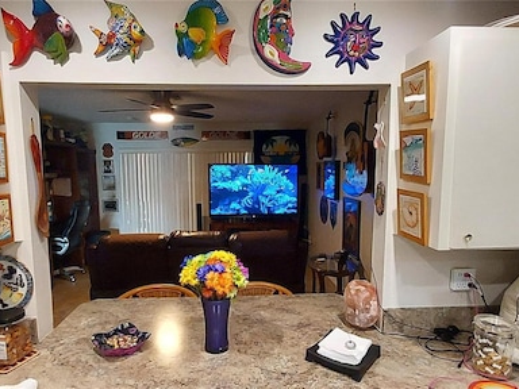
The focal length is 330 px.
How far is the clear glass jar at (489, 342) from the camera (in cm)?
124.3
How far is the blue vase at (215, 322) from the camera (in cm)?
134.9
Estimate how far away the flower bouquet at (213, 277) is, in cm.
130.1
